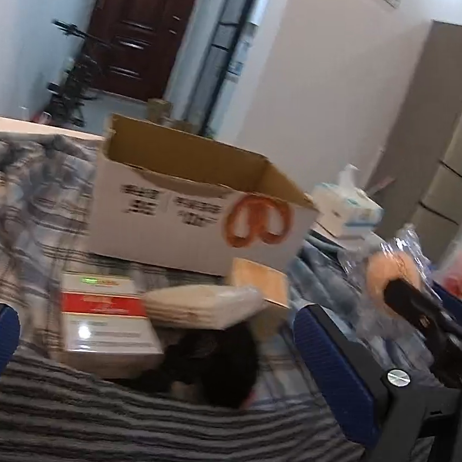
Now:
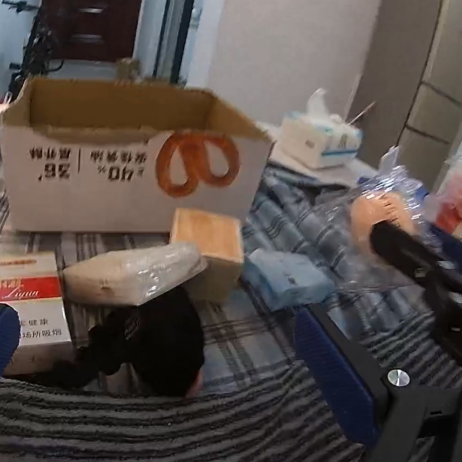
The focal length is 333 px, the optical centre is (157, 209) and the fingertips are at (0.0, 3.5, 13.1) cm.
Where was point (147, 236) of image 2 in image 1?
[201, 277]
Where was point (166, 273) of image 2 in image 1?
[241, 308]
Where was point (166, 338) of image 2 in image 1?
[234, 360]
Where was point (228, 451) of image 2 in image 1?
[274, 453]
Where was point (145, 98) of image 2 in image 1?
[213, 154]
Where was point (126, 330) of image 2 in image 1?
[197, 350]
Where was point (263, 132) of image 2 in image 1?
[313, 203]
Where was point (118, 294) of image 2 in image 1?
[202, 319]
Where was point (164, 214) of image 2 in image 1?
[223, 260]
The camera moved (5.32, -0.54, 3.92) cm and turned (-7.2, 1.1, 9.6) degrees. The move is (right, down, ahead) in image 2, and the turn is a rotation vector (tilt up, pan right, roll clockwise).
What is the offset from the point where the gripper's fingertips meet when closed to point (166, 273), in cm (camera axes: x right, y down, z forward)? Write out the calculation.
Same point in image 1: (241, 308)
Lens distortion: too large to triangulate
Depth ≈ 17.1 cm
Right of the camera = (x - centre x) * depth / focal length = (166 - 157) * 17.1 / 333 = 0.5 cm
Down from the camera = (y - centre y) * depth / focal length = (273 - 209) * 17.1 / 333 = 3.3 cm
From the fingertips = (right, down, depth) - fingertips = (0.5, 3.3, 17.1) - (0.0, 3.5, 13.1) = (0.5, -0.2, 4.0) cm
Is that point where the fingertips would close? no
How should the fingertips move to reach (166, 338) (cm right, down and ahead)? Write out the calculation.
Same point in image 1: (234, 360)
Lens distortion: too large to triangulate
Depth ≈ 15.9 cm
Right of the camera ≈ 0.5 cm
Down from the camera ≈ 6.5 cm
From the fingertips = (right, down, depth) - fingertips = (0.5, 6.5, 15.9) - (0.0, 3.5, 13.1) = (0.5, 3.0, 2.8) cm
Is that point where the fingertips would close? no
